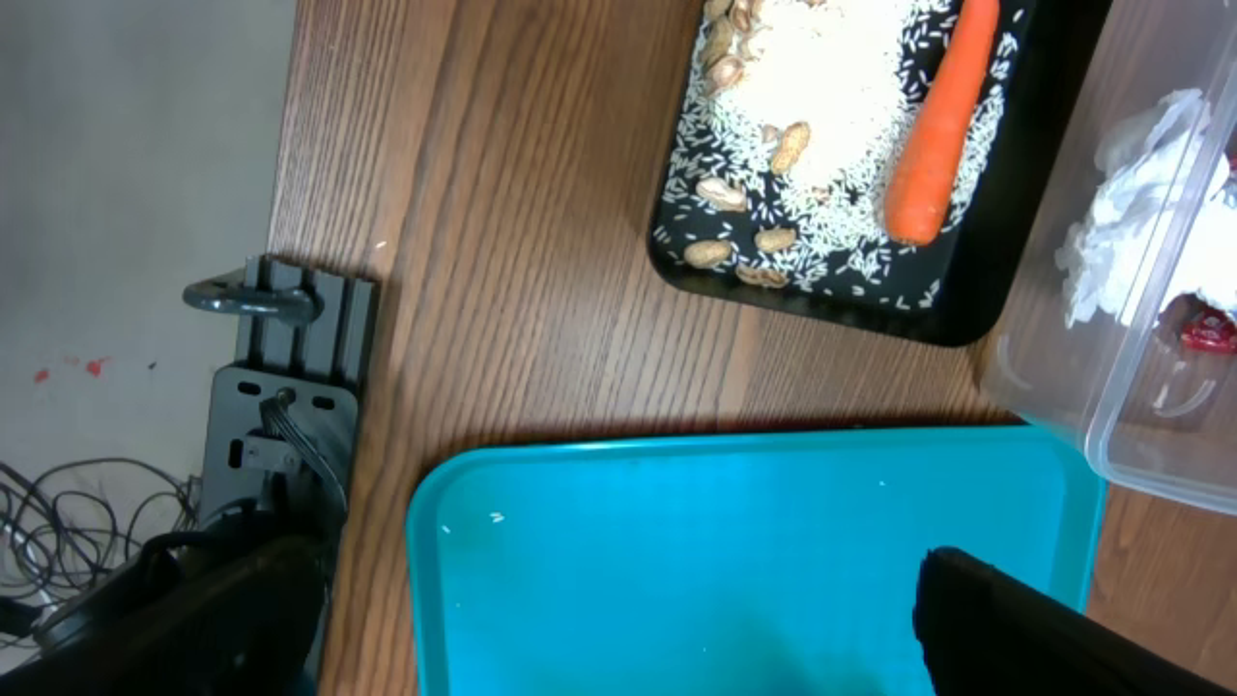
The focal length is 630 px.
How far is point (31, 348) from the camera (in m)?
1.084
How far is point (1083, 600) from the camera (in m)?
0.396
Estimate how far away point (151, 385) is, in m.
1.115
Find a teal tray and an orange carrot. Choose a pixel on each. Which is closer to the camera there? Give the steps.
Teal tray: at (667, 567), depth ≈ 37.7 cm
Orange carrot: at (920, 186), depth ≈ 31.0 cm
Depths: 31.0 < 37.7
Answer: orange carrot
